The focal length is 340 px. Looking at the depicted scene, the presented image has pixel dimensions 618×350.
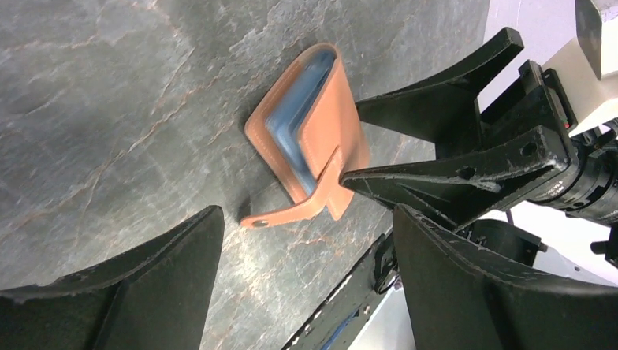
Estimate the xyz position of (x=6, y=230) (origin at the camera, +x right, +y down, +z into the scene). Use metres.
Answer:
(-0.105, 0.019, 0.118)

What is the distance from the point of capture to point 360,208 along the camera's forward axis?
345 millimetres

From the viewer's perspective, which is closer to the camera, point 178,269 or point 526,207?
point 178,269

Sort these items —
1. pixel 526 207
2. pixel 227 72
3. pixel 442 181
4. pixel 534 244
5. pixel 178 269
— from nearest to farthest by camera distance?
pixel 178 269, pixel 227 72, pixel 442 181, pixel 534 244, pixel 526 207

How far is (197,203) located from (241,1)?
10.5cm

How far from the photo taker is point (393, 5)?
287mm

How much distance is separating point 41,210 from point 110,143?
0.034 meters

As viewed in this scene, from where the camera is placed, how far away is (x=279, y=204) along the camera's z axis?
236 mm

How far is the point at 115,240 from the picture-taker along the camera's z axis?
0.150 metres

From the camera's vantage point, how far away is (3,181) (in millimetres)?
114

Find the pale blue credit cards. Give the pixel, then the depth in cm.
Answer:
[295,114], 19.0 cm

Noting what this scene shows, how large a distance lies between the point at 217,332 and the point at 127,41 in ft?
0.584

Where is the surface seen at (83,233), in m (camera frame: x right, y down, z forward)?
(-0.092, 0.024, 0.138)

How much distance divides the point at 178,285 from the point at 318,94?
0.407 ft

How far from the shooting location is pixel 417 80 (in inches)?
14.62

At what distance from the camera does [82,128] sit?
12.8 cm

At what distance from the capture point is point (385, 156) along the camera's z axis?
1.178 ft

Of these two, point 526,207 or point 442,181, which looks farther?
point 526,207
